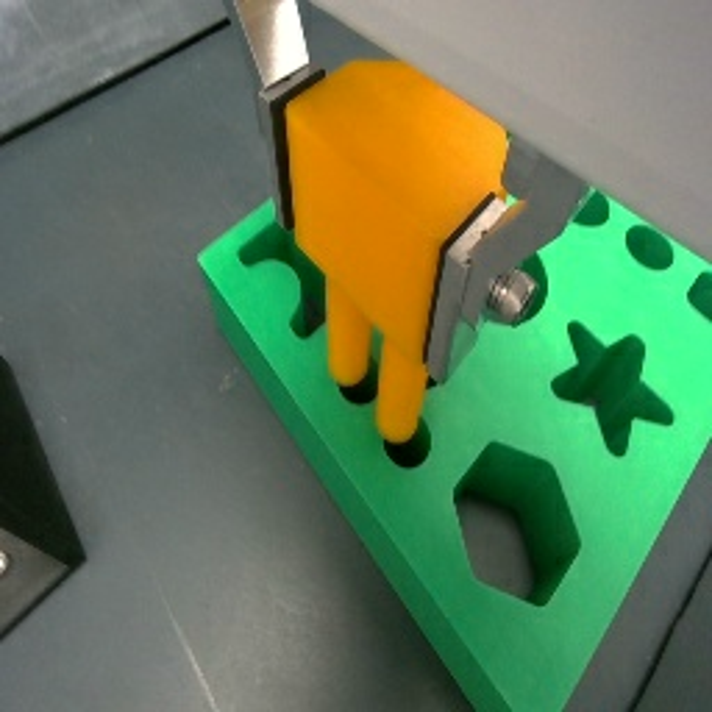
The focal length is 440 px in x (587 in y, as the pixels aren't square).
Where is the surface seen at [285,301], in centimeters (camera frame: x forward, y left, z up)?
(22.9, 3.3, 2.1)

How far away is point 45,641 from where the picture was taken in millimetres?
209

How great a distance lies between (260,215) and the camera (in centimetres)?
25.4

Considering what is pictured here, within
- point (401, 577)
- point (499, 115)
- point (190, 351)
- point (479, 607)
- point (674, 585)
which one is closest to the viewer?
point (499, 115)

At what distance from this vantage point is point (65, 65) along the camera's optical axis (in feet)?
1.209

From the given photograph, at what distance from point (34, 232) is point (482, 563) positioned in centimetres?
34.8

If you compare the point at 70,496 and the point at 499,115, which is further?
the point at 70,496

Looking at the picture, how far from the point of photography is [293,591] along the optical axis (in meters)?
0.219

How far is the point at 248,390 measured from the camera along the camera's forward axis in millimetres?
265

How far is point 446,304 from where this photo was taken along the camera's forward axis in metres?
0.119

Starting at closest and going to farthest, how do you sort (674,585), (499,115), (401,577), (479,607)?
(499,115)
(479,607)
(401,577)
(674,585)

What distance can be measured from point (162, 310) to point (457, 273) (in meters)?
0.234

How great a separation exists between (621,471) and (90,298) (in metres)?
0.321

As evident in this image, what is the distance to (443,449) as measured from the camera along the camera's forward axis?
7.72 inches

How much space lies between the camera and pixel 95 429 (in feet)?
0.832

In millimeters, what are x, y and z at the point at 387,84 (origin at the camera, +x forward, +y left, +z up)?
(145, -13, 68)

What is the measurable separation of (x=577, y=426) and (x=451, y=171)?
127 mm

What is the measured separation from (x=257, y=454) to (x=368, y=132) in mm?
160

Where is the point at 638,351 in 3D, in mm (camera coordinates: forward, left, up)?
(223, -150, 2)

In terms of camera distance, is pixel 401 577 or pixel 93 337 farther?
pixel 93 337

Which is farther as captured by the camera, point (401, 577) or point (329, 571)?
point (329, 571)

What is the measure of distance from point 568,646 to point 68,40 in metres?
0.478

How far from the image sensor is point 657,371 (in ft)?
0.699
